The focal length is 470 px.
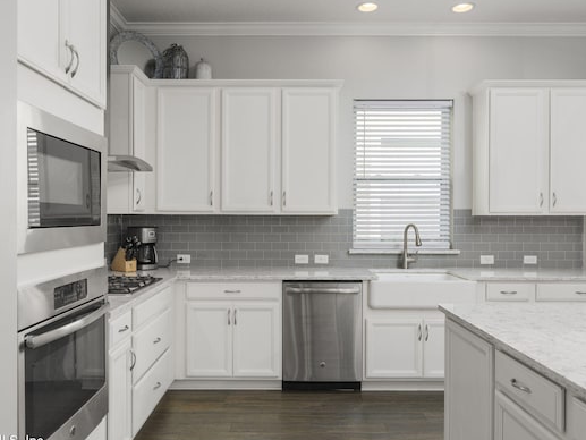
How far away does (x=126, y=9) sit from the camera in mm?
3760

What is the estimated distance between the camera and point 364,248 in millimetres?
4205

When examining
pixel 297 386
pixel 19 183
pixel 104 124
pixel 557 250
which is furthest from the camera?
pixel 557 250

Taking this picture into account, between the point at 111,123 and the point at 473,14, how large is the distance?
3.04m

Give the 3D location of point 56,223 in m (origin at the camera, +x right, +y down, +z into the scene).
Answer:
(-0.80, 0.01, 1.55)

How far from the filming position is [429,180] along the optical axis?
4244 millimetres

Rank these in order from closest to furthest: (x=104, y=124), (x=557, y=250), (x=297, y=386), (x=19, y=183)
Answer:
(x=19, y=183) < (x=104, y=124) < (x=297, y=386) < (x=557, y=250)

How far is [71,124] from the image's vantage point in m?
1.67

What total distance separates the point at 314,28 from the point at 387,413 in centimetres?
314

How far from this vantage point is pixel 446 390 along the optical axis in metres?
2.31

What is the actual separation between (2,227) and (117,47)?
9.22ft

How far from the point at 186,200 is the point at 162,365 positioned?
4.32ft

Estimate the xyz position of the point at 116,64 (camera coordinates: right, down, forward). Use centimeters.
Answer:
(-135, -119, 354)

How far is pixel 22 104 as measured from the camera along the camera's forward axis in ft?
4.42

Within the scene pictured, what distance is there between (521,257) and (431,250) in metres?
0.80

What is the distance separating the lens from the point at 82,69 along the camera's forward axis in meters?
1.80

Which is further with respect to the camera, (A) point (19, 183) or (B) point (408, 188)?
(B) point (408, 188)

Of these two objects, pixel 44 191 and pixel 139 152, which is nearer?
pixel 44 191

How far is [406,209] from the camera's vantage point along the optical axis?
4254 millimetres

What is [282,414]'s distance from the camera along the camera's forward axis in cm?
314

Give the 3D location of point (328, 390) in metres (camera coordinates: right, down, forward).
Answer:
(0.27, 1.30, 3.57)

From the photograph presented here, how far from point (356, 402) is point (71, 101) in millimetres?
2737

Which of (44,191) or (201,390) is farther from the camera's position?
(201,390)
